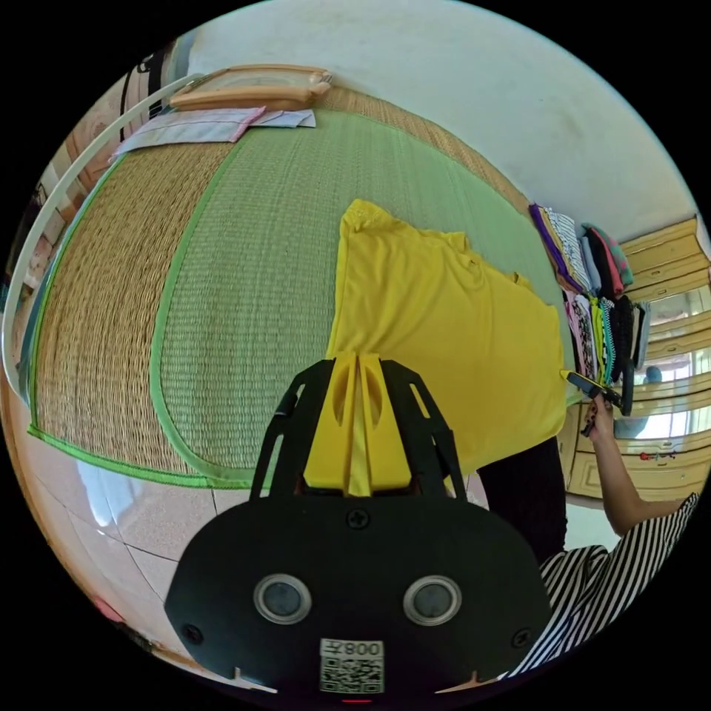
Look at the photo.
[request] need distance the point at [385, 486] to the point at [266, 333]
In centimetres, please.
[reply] 20.5 centimetres
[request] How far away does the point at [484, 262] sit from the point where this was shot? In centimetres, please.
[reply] 39.1 centimetres
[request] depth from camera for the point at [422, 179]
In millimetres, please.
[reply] 361 millimetres
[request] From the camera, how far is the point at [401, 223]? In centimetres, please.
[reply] 29.0 centimetres
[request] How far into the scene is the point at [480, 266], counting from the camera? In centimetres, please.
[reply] 37.1 centimetres
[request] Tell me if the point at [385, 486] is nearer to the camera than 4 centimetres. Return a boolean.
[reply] False
